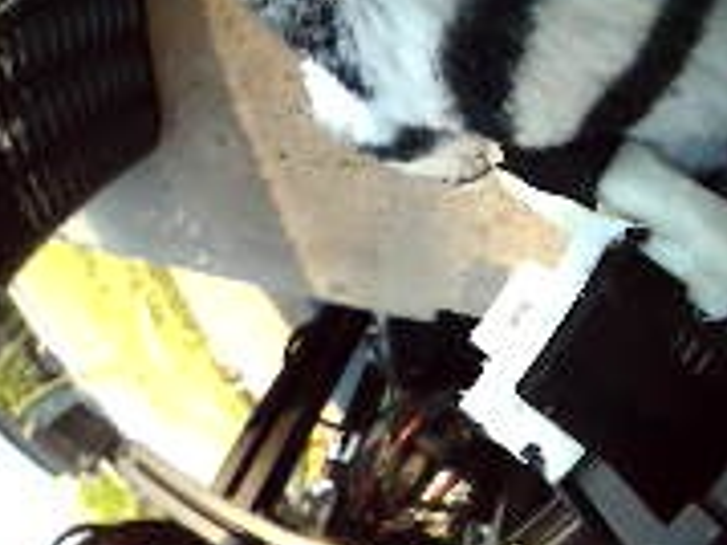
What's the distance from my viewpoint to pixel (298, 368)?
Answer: 0.30 metres.
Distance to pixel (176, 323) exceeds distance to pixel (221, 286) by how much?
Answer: 0.43 metres.
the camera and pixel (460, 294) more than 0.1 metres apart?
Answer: Yes.
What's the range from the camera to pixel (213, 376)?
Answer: 2.04 metres.
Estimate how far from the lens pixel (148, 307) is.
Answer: 1.80 metres.
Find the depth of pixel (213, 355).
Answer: 1.87 metres.
